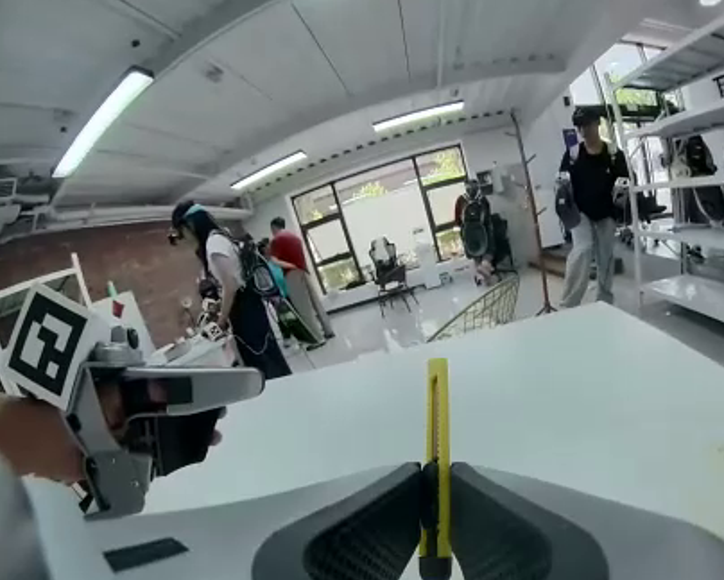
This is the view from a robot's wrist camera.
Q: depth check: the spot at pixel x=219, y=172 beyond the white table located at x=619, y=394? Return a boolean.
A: True
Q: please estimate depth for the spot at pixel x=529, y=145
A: About 4.12 m.
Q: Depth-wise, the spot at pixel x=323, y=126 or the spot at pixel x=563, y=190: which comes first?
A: The spot at pixel x=563, y=190 is closer.
